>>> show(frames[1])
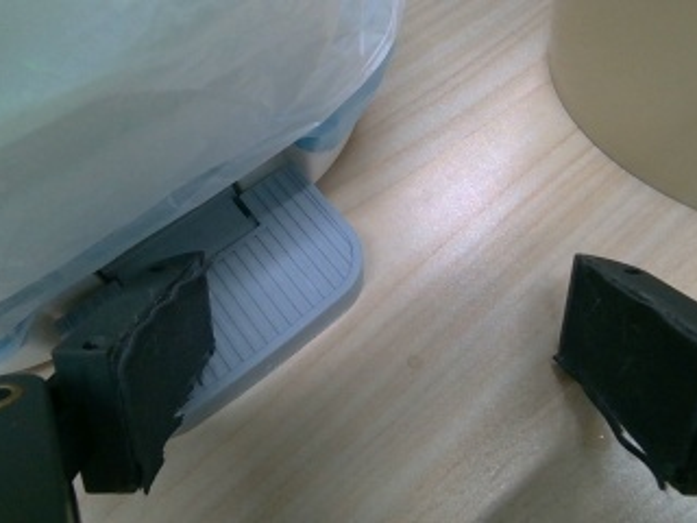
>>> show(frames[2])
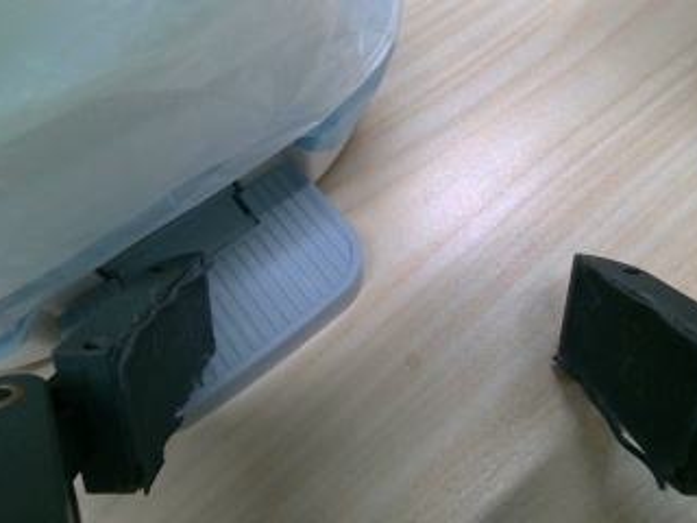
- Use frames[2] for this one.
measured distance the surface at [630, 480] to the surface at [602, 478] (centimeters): 0.6
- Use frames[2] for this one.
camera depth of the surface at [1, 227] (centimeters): 7.8
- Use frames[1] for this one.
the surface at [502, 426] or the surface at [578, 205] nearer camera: surface at [502, 426]
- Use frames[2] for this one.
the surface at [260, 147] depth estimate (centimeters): 9.7
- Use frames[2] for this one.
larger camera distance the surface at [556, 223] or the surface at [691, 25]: surface at [691, 25]
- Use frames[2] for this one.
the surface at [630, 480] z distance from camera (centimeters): 10.5
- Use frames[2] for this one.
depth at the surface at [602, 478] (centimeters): 10.6
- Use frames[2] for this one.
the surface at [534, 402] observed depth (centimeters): 11.4
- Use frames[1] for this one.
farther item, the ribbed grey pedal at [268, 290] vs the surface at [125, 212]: ribbed grey pedal at [268, 290]
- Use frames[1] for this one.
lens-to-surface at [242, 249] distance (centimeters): 13.1
